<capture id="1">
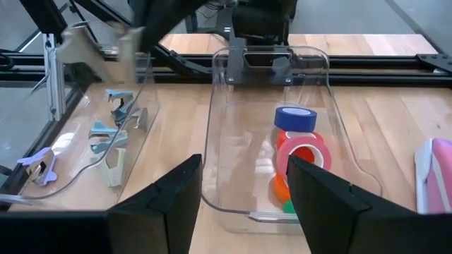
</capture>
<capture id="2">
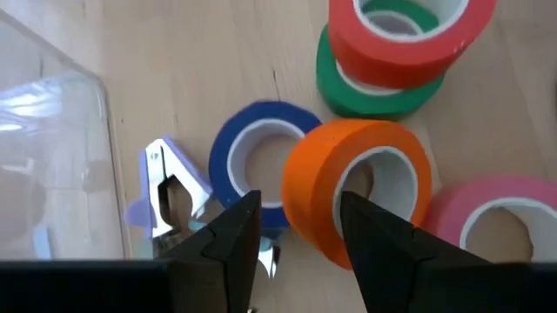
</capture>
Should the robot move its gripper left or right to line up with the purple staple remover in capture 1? Left.
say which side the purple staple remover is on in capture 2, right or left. Left.
